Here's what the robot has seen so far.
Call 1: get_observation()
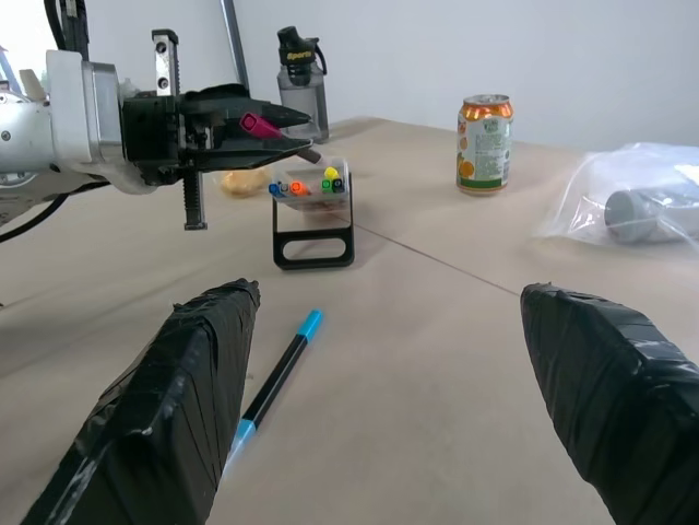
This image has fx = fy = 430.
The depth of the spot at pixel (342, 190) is 0.402 m.
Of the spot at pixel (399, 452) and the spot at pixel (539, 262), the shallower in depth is the spot at pixel (399, 452).
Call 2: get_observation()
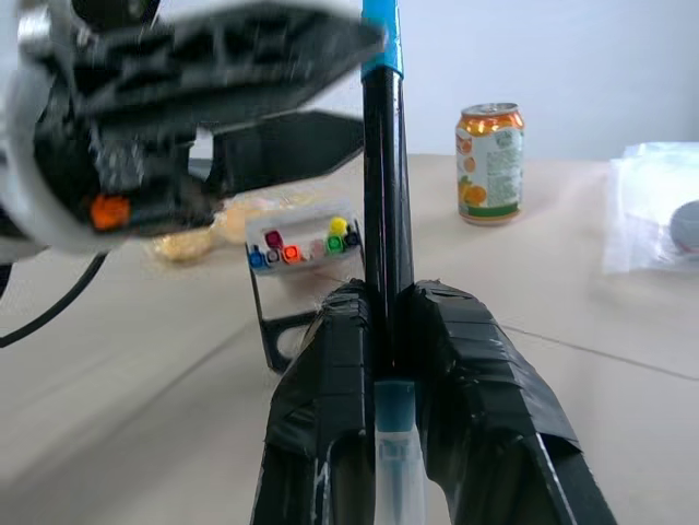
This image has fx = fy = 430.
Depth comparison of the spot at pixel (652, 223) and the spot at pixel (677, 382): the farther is the spot at pixel (652, 223).
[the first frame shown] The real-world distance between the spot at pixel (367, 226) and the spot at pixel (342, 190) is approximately 0.087 m.
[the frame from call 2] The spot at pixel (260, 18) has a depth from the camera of 0.082 m.
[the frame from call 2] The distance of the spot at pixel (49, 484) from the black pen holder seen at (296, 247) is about 0.189 m.
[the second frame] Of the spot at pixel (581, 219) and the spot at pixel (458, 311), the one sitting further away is the spot at pixel (581, 219).
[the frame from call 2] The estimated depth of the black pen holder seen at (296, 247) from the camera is 0.274 m.
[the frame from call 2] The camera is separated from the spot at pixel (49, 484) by 0.232 m.
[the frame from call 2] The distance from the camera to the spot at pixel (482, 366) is 0.061 m.
